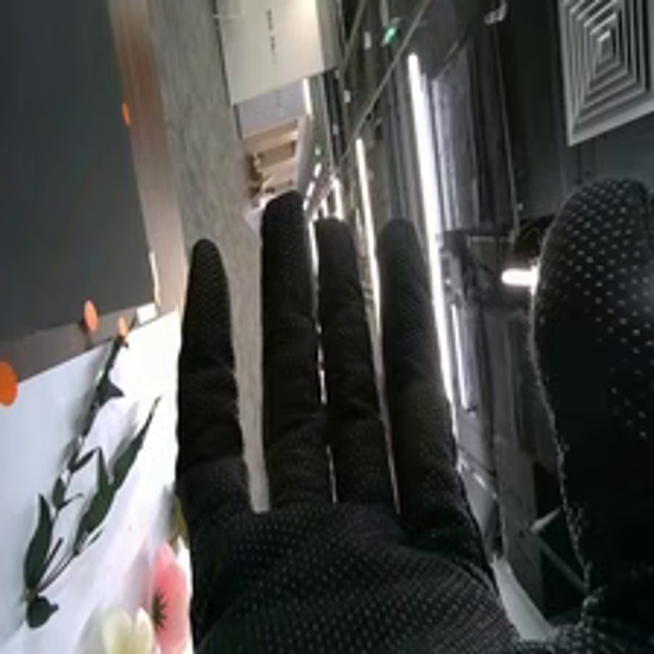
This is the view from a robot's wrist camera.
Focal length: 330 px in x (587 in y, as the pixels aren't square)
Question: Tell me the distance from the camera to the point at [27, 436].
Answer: about 18.1 centimetres

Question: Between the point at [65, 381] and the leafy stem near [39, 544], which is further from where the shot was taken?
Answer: the point at [65, 381]

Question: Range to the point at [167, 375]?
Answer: about 35.8 centimetres

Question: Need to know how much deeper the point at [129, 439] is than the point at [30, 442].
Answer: about 9.0 centimetres

